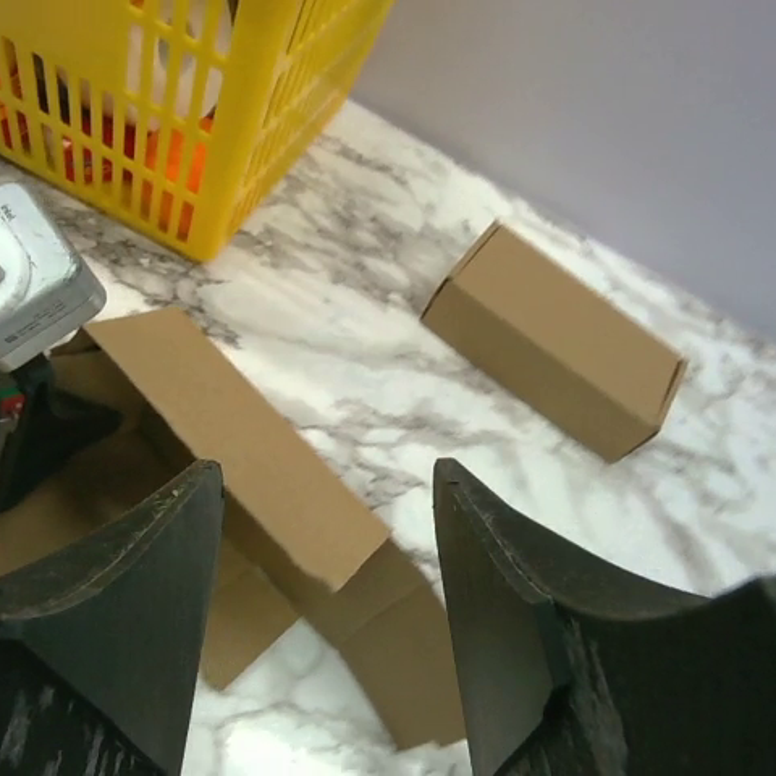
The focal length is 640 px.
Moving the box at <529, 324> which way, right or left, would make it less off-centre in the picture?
left
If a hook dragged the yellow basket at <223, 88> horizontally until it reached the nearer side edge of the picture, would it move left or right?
left
